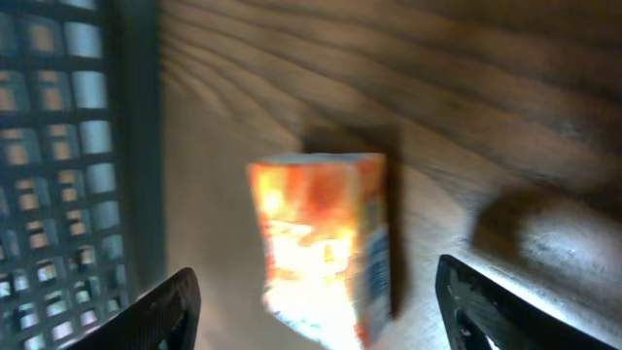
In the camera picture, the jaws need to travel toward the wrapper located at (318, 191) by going up.
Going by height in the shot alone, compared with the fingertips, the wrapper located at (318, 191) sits higher.
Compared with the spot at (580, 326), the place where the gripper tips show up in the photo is higher.
